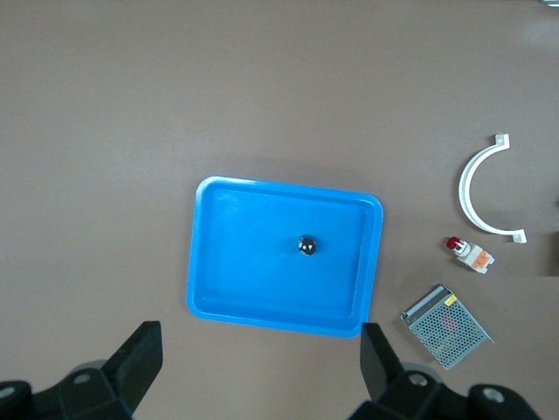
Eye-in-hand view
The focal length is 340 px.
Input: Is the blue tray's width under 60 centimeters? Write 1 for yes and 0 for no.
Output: 1
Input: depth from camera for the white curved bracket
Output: About 58.9 centimeters.
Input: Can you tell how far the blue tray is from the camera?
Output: About 64.3 centimeters.
